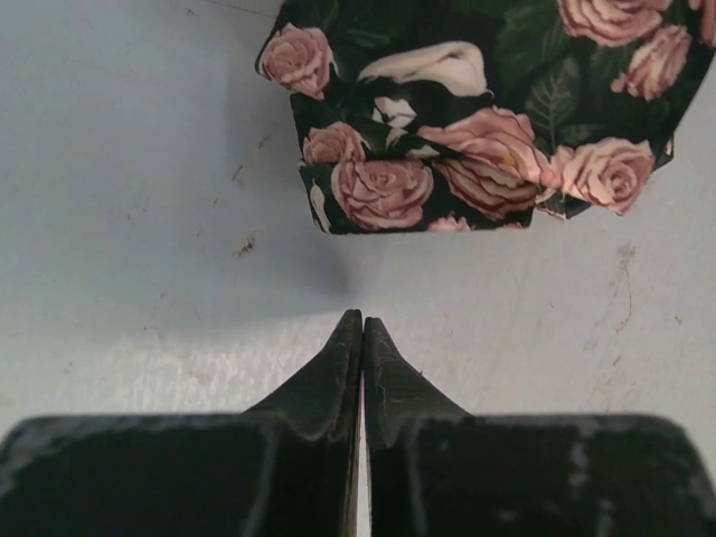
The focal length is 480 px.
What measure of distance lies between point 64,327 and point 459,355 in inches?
5.11

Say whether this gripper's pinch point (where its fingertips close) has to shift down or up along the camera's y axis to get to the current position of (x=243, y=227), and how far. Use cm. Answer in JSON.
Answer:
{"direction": "up", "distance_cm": 3.0}

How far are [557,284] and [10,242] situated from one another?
17.8 cm

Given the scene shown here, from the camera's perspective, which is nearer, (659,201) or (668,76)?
(668,76)

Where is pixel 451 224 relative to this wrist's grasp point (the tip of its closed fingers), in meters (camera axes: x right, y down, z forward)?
(0.021, -0.028, -0.036)

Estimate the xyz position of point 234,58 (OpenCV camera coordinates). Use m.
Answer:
(-0.031, -0.054, 0.123)

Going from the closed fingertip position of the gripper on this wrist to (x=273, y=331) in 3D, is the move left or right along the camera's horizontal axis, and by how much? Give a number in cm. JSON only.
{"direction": "left", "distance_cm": 2.7}

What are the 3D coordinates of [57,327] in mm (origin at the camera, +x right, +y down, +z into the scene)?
(-81, 16, 131)

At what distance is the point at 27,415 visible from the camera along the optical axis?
0.447 ft

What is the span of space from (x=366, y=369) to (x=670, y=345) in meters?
0.193

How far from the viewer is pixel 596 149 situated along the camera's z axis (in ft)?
0.339

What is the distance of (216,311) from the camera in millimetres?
144

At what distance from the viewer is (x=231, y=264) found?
0.141 metres

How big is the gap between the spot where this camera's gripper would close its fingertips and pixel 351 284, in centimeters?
1.5

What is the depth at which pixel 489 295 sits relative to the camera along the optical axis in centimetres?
17.7

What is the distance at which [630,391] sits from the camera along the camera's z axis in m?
0.227

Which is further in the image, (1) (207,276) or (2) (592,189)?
(1) (207,276)

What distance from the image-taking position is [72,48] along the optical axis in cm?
11.1

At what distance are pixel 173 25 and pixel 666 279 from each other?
212 mm

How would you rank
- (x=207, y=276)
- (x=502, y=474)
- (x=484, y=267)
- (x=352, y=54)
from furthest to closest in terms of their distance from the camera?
(x=484, y=267) → (x=207, y=276) → (x=352, y=54) → (x=502, y=474)

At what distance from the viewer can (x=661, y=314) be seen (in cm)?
21.5

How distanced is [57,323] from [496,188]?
0.392ft

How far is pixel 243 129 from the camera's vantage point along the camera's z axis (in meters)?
0.130

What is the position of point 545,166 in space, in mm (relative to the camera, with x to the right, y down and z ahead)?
(41, -22, 103)

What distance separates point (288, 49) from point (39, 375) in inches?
4.36

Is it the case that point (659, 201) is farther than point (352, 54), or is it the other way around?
point (659, 201)

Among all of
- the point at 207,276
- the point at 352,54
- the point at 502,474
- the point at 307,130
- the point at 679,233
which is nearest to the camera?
the point at 502,474
